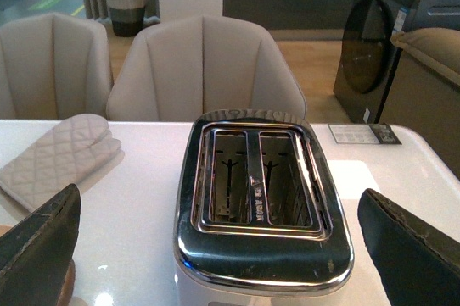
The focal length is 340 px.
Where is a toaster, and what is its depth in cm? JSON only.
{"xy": [263, 249], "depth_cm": 26.9}
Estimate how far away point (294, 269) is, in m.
0.256
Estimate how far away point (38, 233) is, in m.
0.076
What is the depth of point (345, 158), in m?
0.661
